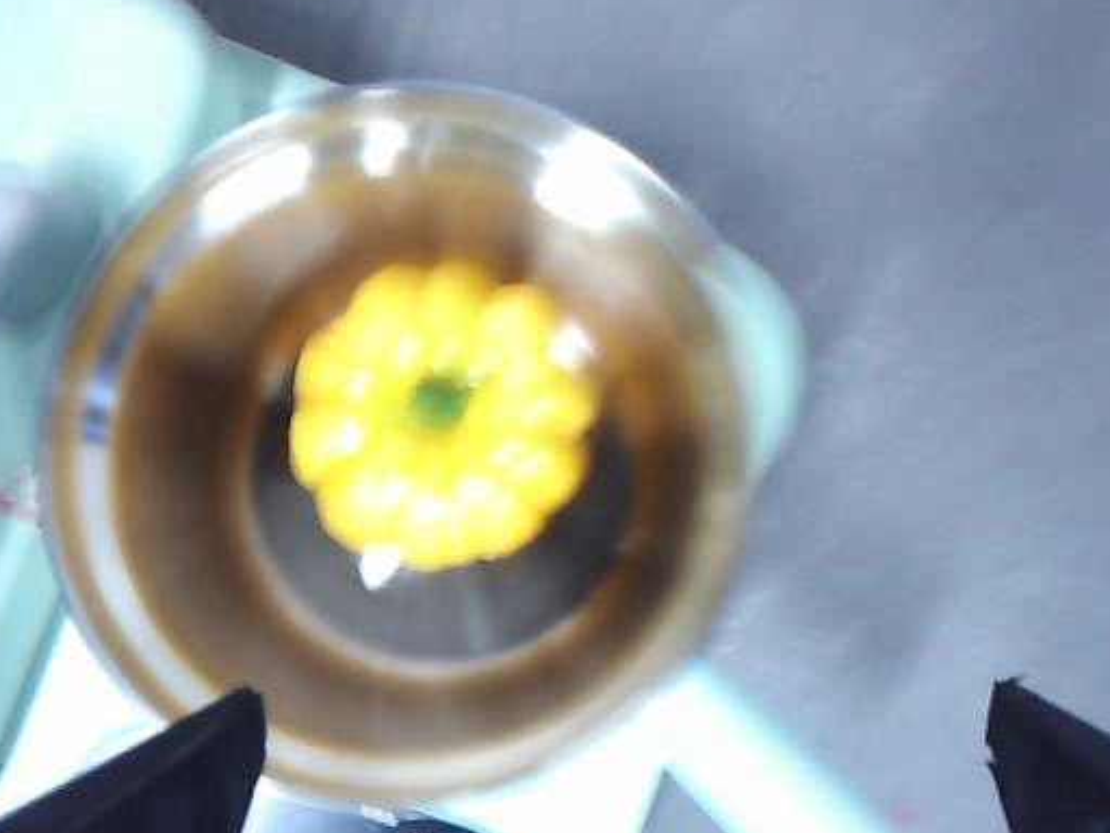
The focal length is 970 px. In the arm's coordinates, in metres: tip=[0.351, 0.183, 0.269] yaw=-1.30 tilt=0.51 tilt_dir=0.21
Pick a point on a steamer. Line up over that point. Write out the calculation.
Steamer: pixel (670, 593)
Where the gripper would land: (609, 674)
Gap right in the image ≈ 0.014 m
Gap up in the image ≈ 0.019 m
Image right, in the arm's axes = (cos(yaw), sin(yaw)) = (cos(-1.30), sin(-1.30)) = (0.267, -0.964)
Image up, in the arm's axes = (-sin(yaw), cos(yaw)) = (0.964, 0.267)
Move = gap right × image right + gap up × image up = 0.014 × (0.267, -0.964) + 0.019 × (0.964, 0.267) = (0.022, -0.008) m
New position = tip + move = (0.351, 0.183) + (0.022, -0.008) = (0.373, 0.175) m
Distance to move = √(0.022² + (-0.008)²) = 0.023 m
Lined up to begin with (within 0.02 m)? 0.023 ≥ 0.02, so no
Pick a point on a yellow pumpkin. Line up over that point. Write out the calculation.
Yellow pumpkin: pixel (441, 408)
Where the gripper would land: (609, 674)
Gap right in the image ≈ -0.044 m
Gap up in the image ≈ 0.065 m
Image right, in the arm's axes = (cos(yaw), sin(yaw)) = (cos(-1.30), sin(-1.30)) = (0.267, -0.964)
Image up, in the arm's axes = (-sin(yaw), cos(yaw)) = (0.964, 0.267)
Move = gap right × image right + gap up × image up = -0.044 × (0.267, -0.964) + 0.065 × (0.964, 0.267) = (0.051, 0.060) m
New position = tip + move = (0.351, 0.183) + (0.051, 0.060) = (0.402, 0.243) m
Distance to move = √(0.051² + 0.060²) = 0.079 m
Lined up to begin with (within 0.02 m)? 0.079 ≥ 0.02, so no
